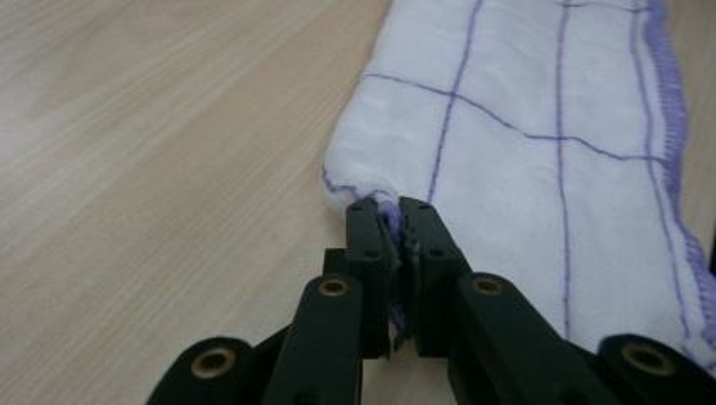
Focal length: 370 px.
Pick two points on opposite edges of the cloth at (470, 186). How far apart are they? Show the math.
Actual span ~ 12.3 cm
Edge pixels: (326, 186), (678, 186)
Span in pixels = 678 - 326 = 352 px
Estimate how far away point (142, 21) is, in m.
0.177
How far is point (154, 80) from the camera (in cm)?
15.8
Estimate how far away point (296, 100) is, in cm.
15.6
